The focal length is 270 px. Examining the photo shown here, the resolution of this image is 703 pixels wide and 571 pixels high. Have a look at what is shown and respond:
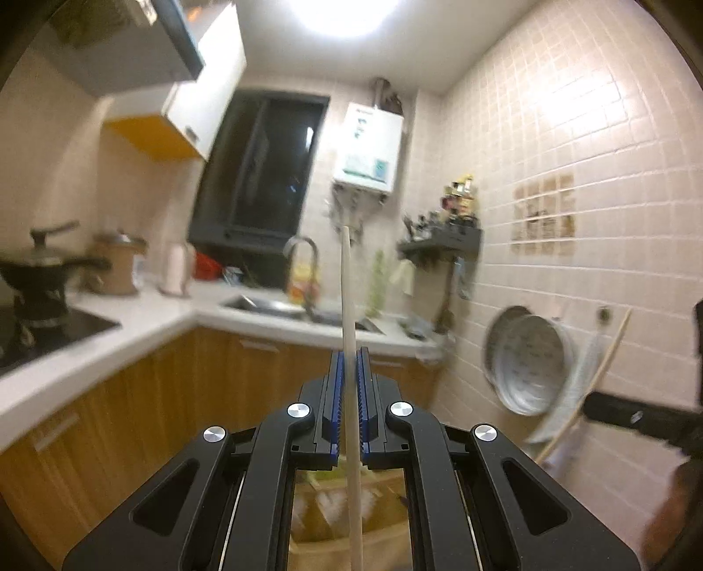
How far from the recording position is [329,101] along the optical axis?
146.8 cm

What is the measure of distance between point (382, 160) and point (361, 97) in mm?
578

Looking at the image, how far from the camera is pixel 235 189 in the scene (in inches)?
59.01

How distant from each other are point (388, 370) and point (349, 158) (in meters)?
1.14

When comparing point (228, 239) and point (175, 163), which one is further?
point (228, 239)

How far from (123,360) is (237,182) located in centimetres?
136.4

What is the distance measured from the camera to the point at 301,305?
4.810 ft

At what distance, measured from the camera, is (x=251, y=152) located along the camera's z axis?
148.7cm

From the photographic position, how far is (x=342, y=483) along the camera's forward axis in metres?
0.22

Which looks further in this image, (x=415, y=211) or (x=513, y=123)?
(x=415, y=211)

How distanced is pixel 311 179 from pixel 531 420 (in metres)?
1.58

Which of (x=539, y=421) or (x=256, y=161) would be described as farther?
(x=256, y=161)

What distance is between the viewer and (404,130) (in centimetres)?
151.1

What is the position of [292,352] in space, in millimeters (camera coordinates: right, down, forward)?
(-223, 232, 995)

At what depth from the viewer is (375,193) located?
4.996 ft

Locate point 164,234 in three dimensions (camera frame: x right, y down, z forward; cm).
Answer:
(-98.7, -30.2, 115.7)

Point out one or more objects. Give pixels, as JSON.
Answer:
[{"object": "long pale wooden chopstick", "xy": [348, 286]}]

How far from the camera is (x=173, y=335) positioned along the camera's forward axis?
72.5 cm
